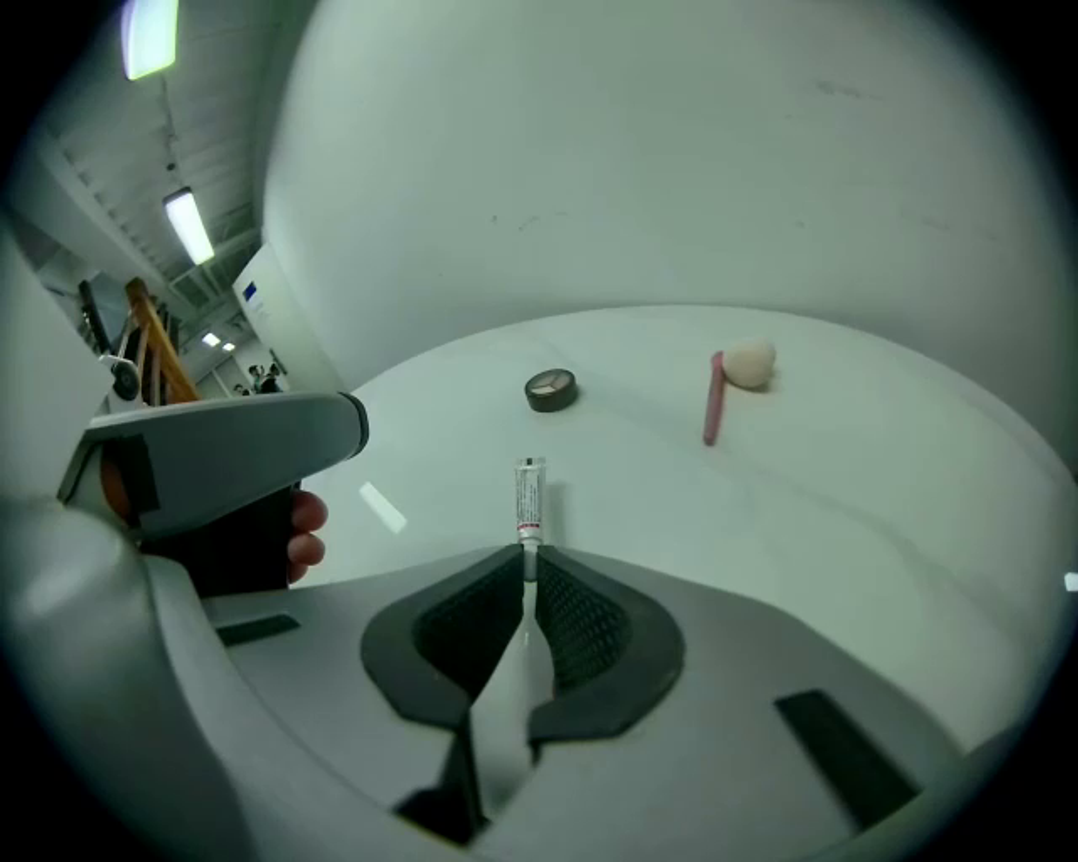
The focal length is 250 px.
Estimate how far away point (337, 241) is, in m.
0.785
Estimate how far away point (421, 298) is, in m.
0.715
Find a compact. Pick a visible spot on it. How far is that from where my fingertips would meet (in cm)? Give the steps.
Where the fingertips would meet: pixel (518, 543), depth ≈ 10.7 cm
Compact: pixel (549, 391), depth ≈ 22.7 cm
Forward = object depth − fingertip depth = 22.7 − 10.7 = 12.0 cm
Right of the fingertips ≈ 2.1 cm
Down from the fingertips ≈ -8.2 cm
Distance = √(forward² + right² + down²) = √(12.0² + 2.1² + (-8.2)²) = 14.7 cm
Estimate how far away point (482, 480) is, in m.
0.191
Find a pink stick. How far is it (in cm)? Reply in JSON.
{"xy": [716, 399], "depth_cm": 18.0}
